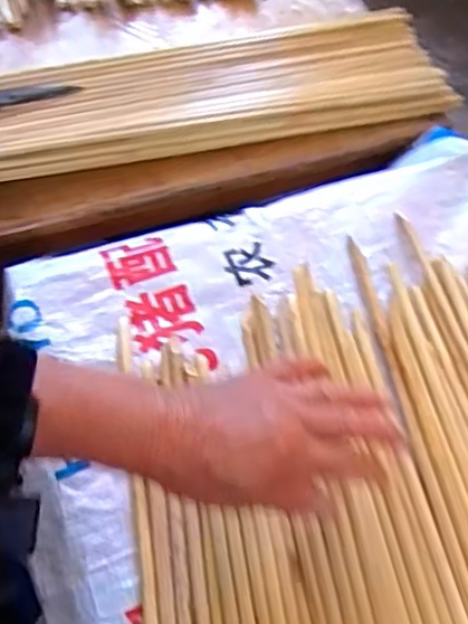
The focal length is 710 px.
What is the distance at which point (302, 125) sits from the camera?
0.703 m

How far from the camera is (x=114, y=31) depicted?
0.780m

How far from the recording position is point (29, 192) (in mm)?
643

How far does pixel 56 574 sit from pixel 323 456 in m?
0.189

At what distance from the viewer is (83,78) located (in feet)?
2.306

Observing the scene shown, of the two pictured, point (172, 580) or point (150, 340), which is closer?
point (172, 580)

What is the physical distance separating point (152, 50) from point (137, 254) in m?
0.304

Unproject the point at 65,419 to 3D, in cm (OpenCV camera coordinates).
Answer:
(-8.4, 5.2, 35.5)

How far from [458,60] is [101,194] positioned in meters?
0.716

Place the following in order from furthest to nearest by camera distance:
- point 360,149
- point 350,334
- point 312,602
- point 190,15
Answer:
1. point 190,15
2. point 360,149
3. point 350,334
4. point 312,602

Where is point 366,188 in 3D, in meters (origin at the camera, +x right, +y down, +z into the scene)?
(0.115, -0.109, 0.613)

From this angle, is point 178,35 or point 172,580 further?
point 178,35

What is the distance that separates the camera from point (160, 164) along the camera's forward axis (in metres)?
0.670

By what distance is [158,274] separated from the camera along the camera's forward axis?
1.826 ft

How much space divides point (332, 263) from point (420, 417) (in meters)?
0.141

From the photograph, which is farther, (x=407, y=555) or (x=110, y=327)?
(x=110, y=327)

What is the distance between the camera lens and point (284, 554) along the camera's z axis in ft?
1.458

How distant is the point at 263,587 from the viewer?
43.6 cm

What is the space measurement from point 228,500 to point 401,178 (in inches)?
14.00

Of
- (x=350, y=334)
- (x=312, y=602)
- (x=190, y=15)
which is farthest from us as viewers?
(x=190, y=15)

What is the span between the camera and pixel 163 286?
55.2 cm

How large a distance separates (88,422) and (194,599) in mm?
144

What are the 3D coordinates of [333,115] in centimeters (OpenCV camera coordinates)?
(10.1, -20.2, 71.4)
